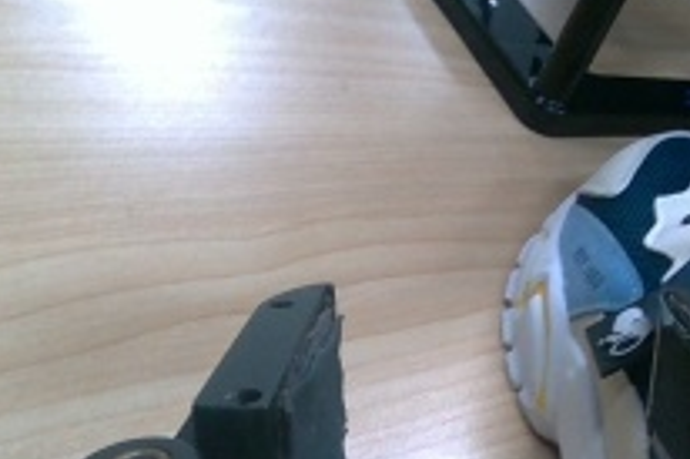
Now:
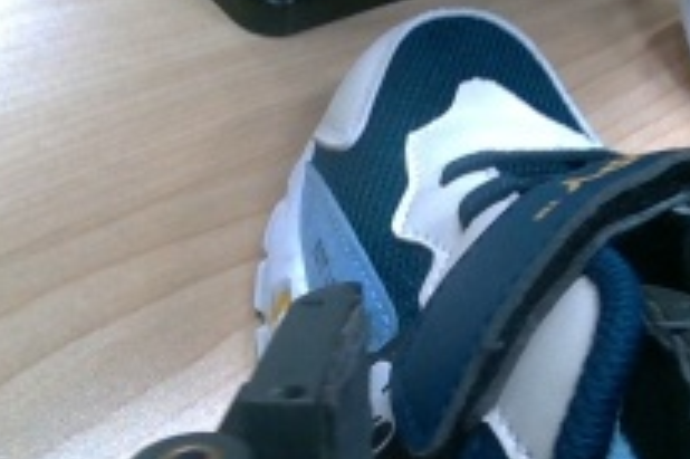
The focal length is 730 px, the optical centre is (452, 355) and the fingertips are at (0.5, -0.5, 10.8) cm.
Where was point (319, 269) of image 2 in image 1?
[579, 264]
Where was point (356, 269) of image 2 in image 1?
[615, 261]
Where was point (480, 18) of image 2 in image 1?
out of view
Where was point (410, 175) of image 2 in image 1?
[658, 217]
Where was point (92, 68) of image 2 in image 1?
[420, 122]
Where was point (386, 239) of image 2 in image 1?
[640, 247]
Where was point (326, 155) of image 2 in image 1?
[592, 200]
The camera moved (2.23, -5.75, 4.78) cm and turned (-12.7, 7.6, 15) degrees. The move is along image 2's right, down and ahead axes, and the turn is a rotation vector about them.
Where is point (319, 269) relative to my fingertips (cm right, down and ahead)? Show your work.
Match in image 1: (579, 264)
Lens distortion: small
Without the rotation = (579, 264) rotated by (12.7, -7.6, -15) degrees = (435, 77)
Disparity in y = 77 - 269 = -192 px
Pixels from centre = 77 - 355 = -278 px
Depth = (focal length * move down - pixels from centre * move ahead) / disparity = (730 * (-5.75) - (-278) * 4.78) / (-192) = (-4197.5 - (-1328.84)) / (-192) = -2868.66 / (-192) = 14.9 cm
Right of the camera = (x - centre x) * depth / focal length = (319 - 452) * 14.9 / 730 = -2.7 cm
Down from the camera = (y - centre y) * depth / focal length = (269 - 355) * 14.9 / 730 = -1.8 cm
Offset = (right, down, depth) - fingertips = (-2.7, -1.8, 14.9) - (0.5, -0.5, 10.8) = (-3.2, -1.3, 4.1) cm
Between the fingers? no
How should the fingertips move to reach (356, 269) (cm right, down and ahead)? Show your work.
Match in image 1: (615, 261)
Lens distortion: small
Without the rotation = (615, 261) rotated by (12.7, -7.6, -15) degrees = (471, 65)
Disparity in y = 65 - 269 = -204 px
Pixels from centre = 65 - 355 = -290 px
Depth = (focal length * move down - pixels from centre * move ahead) / disparity = (730 * (-5.75) - (-290) * 4.78) / (-204) = (-4197.5 - (-1386.2)) / (-204) = -2811.3 / (-204) = 13.8 cm
Right of the camera = (x - centre x) * depth / focal length = (356 - 452) * 13.8 / 730 = -1.8 cm
Down from the camera = (y - centre y) * depth / focal length = (269 - 355) * 13.8 / 730 = -1.6 cm
Offset = (right, down, depth) - fingertips = (-1.8, -1.6, 13.8) - (0.5, -0.5, 10.8) = (-2.3, -1.1, 3.0) cm
Between the fingers? no
